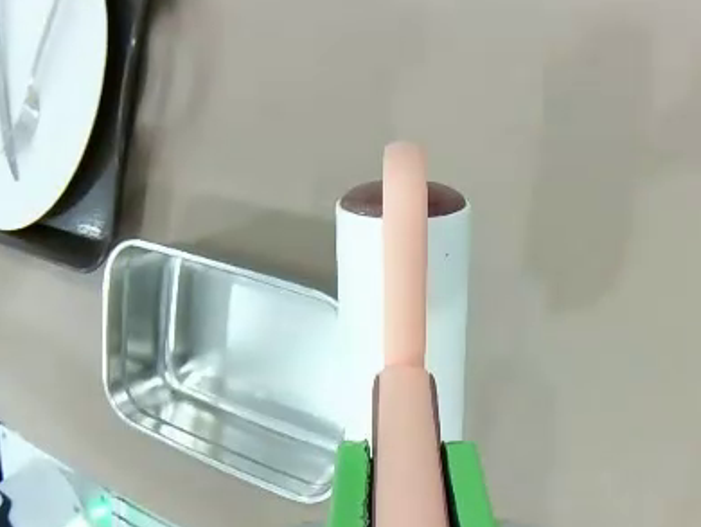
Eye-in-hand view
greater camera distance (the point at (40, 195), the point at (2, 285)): point at (2, 285)
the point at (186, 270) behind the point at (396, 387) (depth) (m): 0.275
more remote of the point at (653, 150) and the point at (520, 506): point at (520, 506)
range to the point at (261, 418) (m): 0.431
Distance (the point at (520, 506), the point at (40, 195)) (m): 0.419
